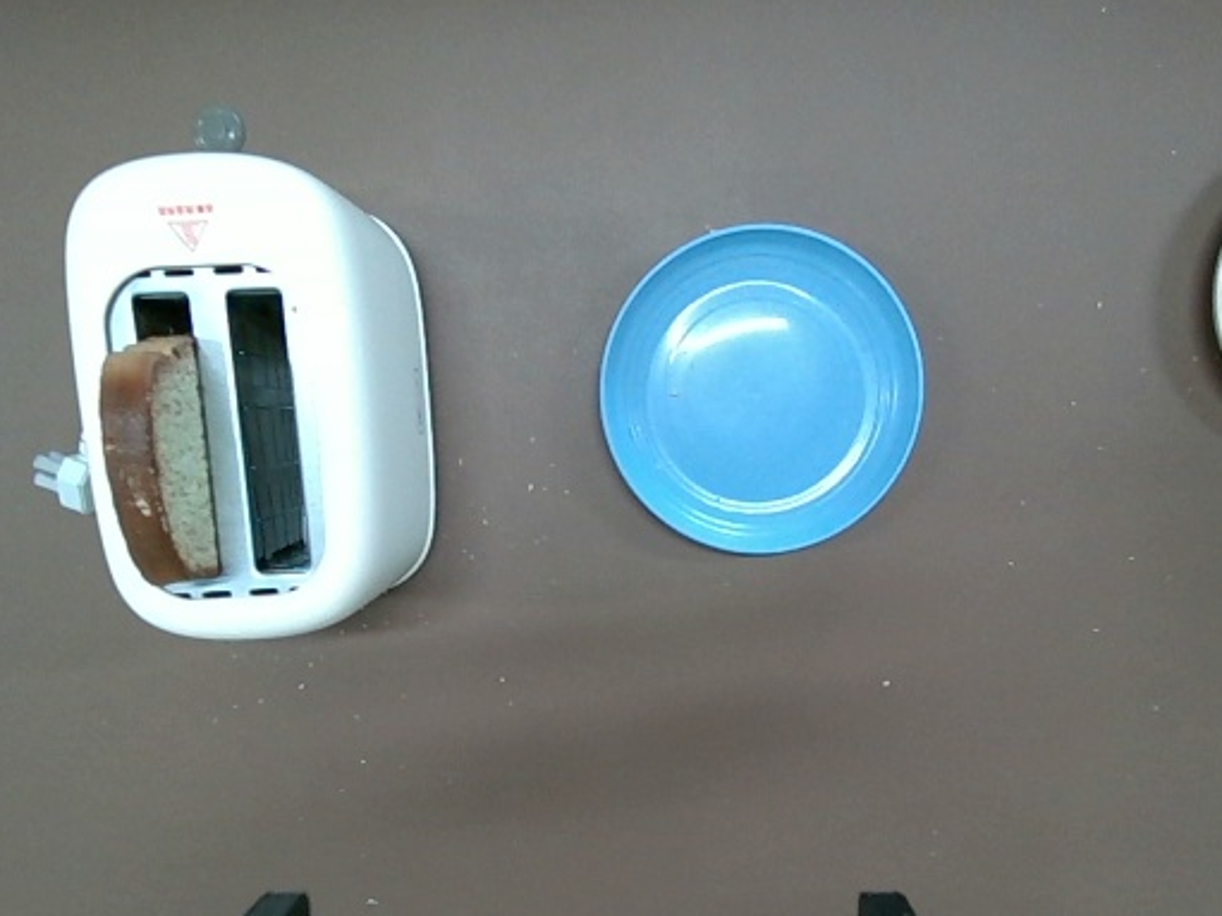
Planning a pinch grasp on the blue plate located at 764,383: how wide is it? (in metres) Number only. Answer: 0.198
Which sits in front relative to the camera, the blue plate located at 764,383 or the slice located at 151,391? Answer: slice
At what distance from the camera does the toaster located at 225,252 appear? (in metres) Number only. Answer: 0.408
